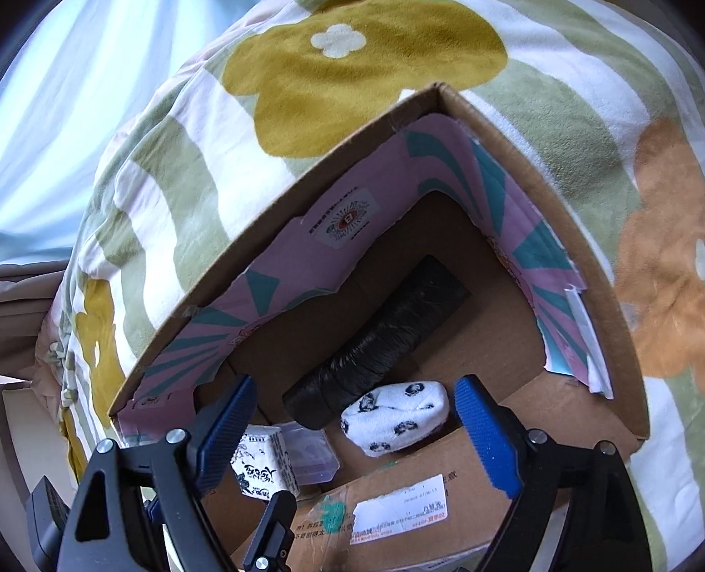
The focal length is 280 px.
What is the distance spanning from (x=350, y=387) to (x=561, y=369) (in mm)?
132

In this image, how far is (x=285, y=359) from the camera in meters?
0.202

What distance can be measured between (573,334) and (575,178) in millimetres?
119

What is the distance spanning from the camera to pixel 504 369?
157 mm

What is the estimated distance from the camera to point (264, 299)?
0.143 metres

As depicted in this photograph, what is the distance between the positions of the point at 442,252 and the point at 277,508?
17.8 centimetres

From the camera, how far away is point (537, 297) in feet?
0.402

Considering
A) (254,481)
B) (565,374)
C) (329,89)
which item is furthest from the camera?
(329,89)

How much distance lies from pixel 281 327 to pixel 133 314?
0.208m

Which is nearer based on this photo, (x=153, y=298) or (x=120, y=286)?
(x=153, y=298)

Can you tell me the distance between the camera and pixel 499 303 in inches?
6.19

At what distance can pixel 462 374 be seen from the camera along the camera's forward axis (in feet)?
0.545

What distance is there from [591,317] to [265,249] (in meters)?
0.125

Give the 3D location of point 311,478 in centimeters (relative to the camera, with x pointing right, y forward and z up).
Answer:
(-3.2, 17.4, -14.7)

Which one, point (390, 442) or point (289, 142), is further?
point (289, 142)

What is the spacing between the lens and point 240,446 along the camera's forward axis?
0.166 metres

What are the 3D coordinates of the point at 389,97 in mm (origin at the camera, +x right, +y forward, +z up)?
(27, 170, 140)

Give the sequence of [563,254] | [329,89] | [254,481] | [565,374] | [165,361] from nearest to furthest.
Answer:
[563,254] → [565,374] → [165,361] → [254,481] → [329,89]

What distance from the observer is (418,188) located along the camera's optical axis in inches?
5.62

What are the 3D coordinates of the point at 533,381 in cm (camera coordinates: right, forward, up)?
(11.3, 14.0, -5.8)

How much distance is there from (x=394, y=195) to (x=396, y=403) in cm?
11.9

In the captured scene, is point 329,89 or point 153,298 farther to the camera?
point 153,298

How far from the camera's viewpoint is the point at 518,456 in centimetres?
5.8
